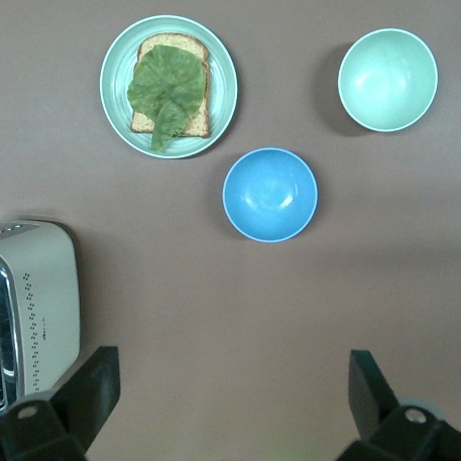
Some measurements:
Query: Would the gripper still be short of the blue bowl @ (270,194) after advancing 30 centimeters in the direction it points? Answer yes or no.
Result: Yes.
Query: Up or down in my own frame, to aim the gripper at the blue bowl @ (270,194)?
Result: Up.
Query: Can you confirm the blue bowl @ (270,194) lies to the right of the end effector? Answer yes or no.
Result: Yes.
